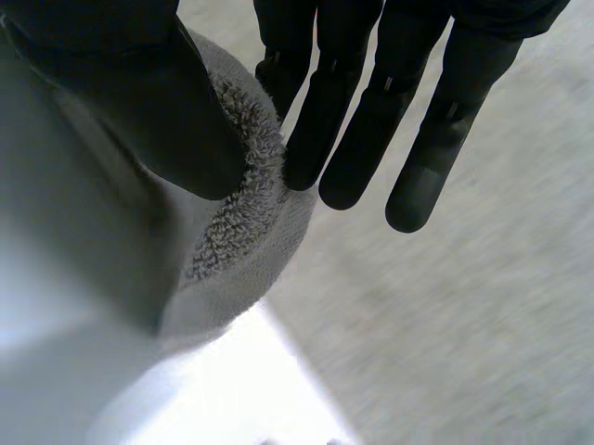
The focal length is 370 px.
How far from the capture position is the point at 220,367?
15.34 inches

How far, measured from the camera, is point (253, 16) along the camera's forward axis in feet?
1.987
